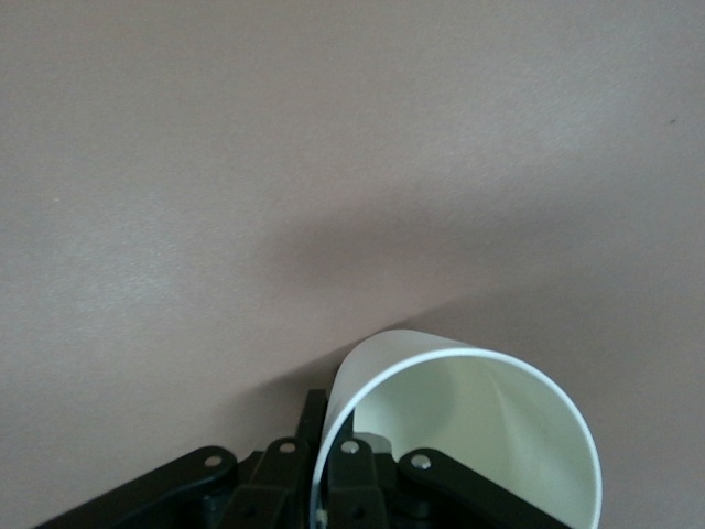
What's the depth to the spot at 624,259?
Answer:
206 mm.
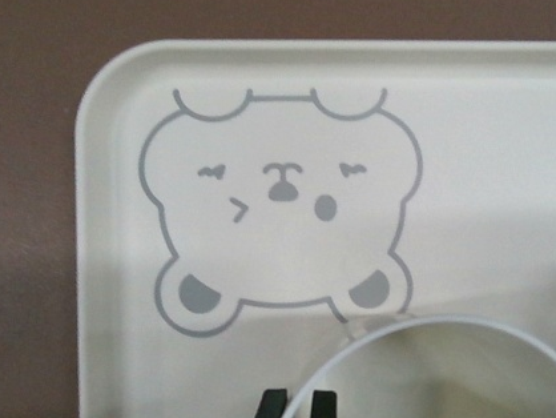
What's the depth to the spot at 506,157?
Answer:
189 mm.
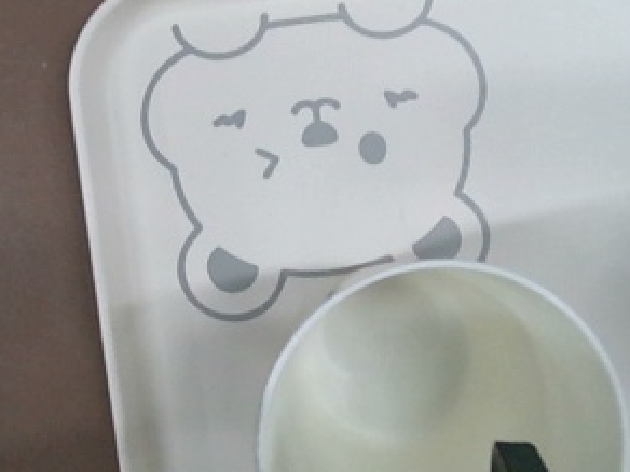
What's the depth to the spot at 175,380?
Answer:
254 mm.
